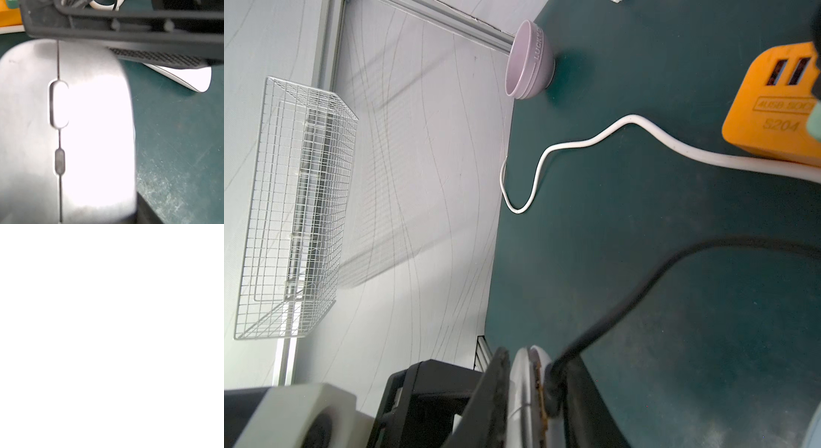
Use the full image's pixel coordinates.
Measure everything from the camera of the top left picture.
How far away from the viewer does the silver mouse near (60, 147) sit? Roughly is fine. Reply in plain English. The picture puts the silver mouse near (60, 147) at a depth of 7cm.
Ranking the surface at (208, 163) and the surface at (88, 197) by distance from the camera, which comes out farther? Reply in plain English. In terms of distance to the camera, between the surface at (208, 163) and the surface at (88, 197) the larger belongs to the surface at (208, 163).
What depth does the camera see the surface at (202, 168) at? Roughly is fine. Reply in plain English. The distance between the lens and the surface at (202, 168) is 27cm.
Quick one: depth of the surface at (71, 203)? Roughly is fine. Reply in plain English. The surface at (71, 203) sits 7cm from the camera.
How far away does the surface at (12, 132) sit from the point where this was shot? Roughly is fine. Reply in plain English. Along the camera's viewing axis, the surface at (12, 132) is 7cm out.
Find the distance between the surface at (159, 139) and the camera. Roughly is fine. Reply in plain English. The camera sees the surface at (159, 139) at a depth of 26cm.
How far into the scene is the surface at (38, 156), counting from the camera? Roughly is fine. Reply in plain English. Along the camera's viewing axis, the surface at (38, 156) is 7cm out.
